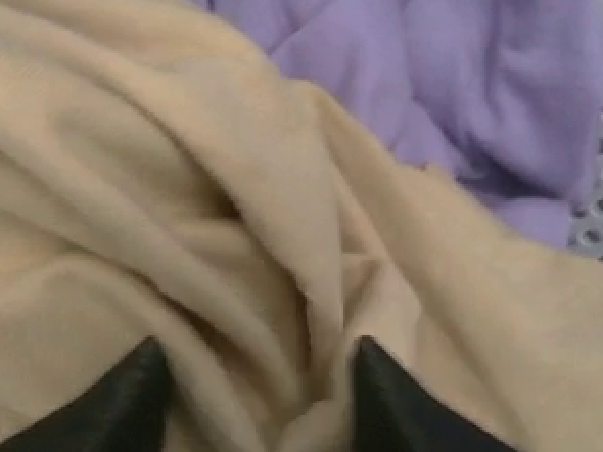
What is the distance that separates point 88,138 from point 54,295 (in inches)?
1.13

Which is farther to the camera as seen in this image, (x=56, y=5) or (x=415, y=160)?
(x=415, y=160)

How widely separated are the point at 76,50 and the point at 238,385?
2.52 inches

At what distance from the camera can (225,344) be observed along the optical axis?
0.141 m

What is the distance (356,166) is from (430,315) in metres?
0.034

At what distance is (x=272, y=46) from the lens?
225 millimetres

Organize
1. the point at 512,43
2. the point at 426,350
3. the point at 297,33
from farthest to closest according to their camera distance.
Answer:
the point at 512,43, the point at 297,33, the point at 426,350

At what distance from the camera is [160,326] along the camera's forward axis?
0.450 feet

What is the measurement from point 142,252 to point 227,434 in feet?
0.111

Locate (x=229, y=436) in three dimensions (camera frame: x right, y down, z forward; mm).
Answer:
(-12, 35, 134)

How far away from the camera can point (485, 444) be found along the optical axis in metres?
0.094

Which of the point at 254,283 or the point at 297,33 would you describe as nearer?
the point at 254,283

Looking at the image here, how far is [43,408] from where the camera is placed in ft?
0.459

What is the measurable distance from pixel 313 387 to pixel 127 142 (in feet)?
0.177

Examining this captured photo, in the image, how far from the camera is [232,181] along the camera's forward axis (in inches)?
5.22

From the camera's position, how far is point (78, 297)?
13.8cm

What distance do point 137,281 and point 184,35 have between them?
4.6 centimetres

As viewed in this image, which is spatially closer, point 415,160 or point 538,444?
point 538,444

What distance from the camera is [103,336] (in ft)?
0.457

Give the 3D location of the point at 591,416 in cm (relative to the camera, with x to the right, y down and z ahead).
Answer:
(6.0, 4.0, 16.8)

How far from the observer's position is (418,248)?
16.3 centimetres

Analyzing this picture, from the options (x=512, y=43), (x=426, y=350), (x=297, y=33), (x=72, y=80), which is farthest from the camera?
(x=512, y=43)

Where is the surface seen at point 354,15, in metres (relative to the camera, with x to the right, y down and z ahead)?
(0.015, -0.058, 0.226)
